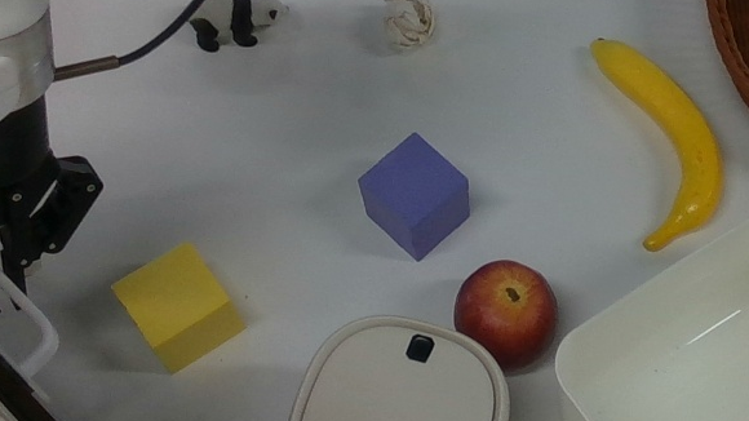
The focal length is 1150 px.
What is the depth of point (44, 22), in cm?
59.7
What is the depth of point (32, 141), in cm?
63.9
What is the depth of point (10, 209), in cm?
67.6
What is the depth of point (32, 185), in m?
0.685
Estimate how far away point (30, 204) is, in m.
0.682
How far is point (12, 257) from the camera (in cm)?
72.1
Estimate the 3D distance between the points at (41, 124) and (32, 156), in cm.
1.9
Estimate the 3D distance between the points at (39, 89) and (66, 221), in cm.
12.7
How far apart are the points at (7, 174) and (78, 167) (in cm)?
7.7
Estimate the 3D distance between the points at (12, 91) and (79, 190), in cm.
12.7
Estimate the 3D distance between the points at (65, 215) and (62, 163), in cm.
3.3
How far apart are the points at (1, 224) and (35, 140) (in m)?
0.080
